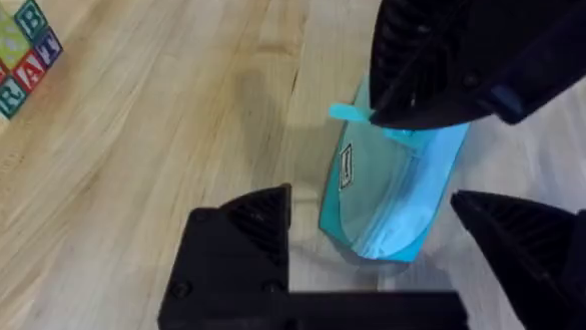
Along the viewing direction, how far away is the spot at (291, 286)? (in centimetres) It's 26.4 centimetres away.
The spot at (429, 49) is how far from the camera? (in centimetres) I'd say 14.8 centimetres.
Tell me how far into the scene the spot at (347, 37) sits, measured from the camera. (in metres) The depth is 0.393 metres.
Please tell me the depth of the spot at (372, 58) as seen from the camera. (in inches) The camera is 7.0 inches from the spot at (372, 58).
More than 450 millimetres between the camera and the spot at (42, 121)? no
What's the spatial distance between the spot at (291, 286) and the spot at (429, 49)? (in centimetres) My estimate is 18.6 centimetres.
